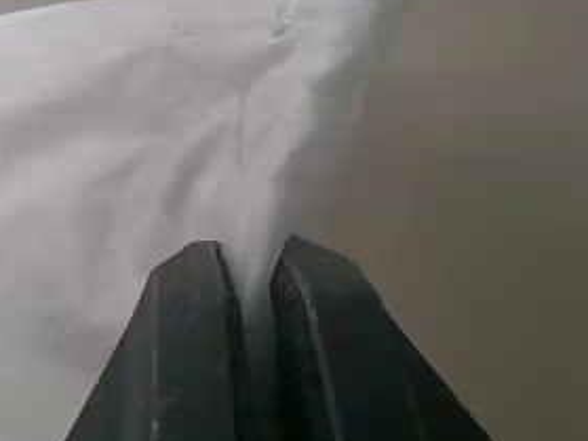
The distance from the camera to pixel <17, 256> is 137 mm.
In camera coordinates, pixel <283, 222> has a depth of 93 mm.
The range from the camera to pixel <294, 144> is 102 mm.
Taking depth into account, pixel <163, 321> and pixel <17, 256> are 72 mm apart.
From the viewpoint of this photo, pixel <163, 321> is 75 mm away.
The camera depth at pixel <112, 138> is 158 mm.
